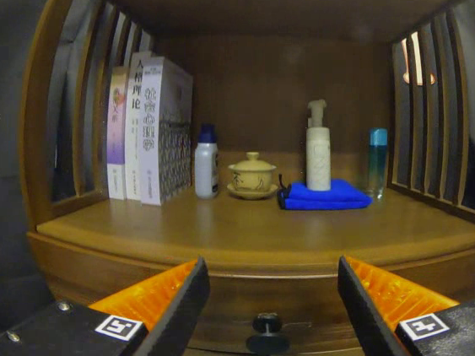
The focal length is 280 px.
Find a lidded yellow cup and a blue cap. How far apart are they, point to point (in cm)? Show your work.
Lidded yellow cup: pixel (253, 175), depth ≈ 43.6 cm
Blue cap: pixel (207, 134), depth ≈ 43.6 cm
Difference in the image plane ≈ 10.4 cm
Depth difference = 43.6 - 43.6 = 0.0 cm
Distance = √(difference in the image plane² + depth difference²) = √(10.4² + 0.0²) = 10.4 cm
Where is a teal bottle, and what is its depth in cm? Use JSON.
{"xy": [377, 161], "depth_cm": 47.4}
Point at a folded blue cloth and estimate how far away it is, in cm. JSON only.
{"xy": [325, 196], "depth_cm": 40.8}
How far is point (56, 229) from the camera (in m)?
0.22
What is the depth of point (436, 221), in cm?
31.4
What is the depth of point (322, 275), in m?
0.20
